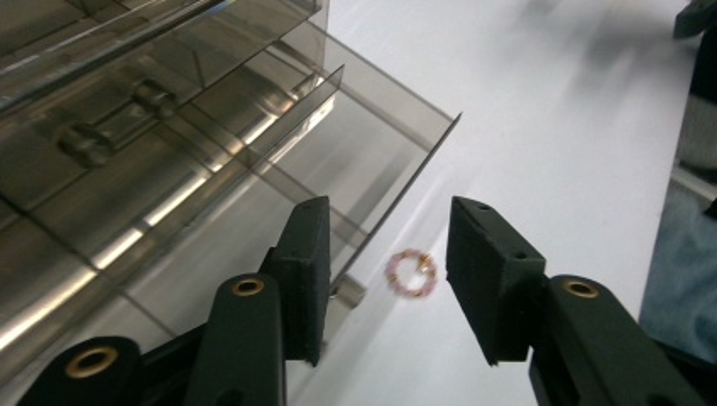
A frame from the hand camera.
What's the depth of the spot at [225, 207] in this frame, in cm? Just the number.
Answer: 20.1
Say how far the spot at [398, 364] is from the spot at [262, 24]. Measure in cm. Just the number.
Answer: 16.3
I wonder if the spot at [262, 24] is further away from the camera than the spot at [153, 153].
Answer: No
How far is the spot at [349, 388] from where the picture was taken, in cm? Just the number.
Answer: 16.6
